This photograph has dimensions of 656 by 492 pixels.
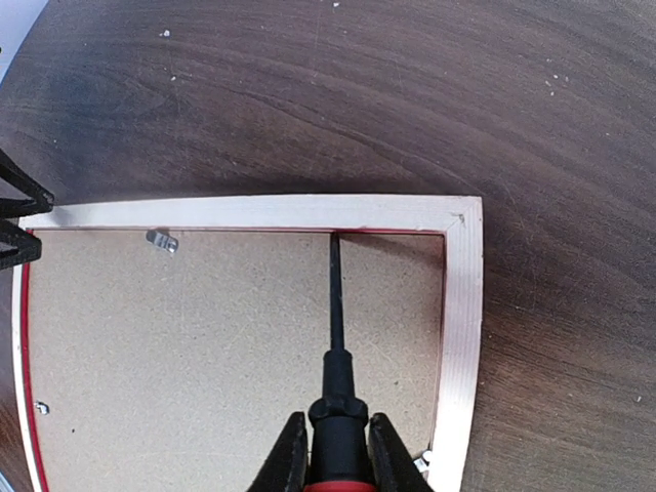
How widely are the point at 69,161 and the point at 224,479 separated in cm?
26.6

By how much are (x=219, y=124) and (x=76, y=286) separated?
0.487ft

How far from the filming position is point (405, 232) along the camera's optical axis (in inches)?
5.92

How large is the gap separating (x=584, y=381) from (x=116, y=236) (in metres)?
0.279

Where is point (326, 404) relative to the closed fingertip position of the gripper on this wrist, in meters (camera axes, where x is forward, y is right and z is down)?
(-0.008, -0.003, -0.013)

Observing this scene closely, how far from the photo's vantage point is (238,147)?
0.623 feet

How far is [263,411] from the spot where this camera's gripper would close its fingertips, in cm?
7.9

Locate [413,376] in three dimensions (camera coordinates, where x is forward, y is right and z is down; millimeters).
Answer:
(145, 36, 59)

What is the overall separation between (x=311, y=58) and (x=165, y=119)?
0.105m

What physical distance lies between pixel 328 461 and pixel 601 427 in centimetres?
16.4

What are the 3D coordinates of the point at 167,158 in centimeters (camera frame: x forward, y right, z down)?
(20.1, -10.6, -5.5)

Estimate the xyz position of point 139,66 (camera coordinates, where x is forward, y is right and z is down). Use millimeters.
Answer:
(222, -153, -141)

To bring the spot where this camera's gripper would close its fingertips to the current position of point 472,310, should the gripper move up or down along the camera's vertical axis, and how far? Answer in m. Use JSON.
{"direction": "up", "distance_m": 0.027}

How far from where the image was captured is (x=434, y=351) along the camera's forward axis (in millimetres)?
145

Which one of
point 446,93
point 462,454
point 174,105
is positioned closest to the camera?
point 462,454

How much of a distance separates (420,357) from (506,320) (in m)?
0.046

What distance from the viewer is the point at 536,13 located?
0.162 m

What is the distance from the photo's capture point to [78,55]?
0.250 metres

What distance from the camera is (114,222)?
0.190 meters

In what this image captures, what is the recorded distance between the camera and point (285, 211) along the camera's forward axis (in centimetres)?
15.9

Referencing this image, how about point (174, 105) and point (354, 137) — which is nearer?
point (354, 137)

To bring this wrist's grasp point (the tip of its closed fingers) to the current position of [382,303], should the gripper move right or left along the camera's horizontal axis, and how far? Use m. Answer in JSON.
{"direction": "right", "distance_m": 0.020}

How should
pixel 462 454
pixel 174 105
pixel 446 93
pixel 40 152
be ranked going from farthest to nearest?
pixel 40 152 → pixel 174 105 → pixel 446 93 → pixel 462 454

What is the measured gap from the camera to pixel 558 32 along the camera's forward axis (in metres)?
0.158

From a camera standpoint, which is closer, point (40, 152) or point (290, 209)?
point (290, 209)

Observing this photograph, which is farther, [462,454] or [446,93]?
[446,93]

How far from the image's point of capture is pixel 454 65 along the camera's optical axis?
17.0 centimetres
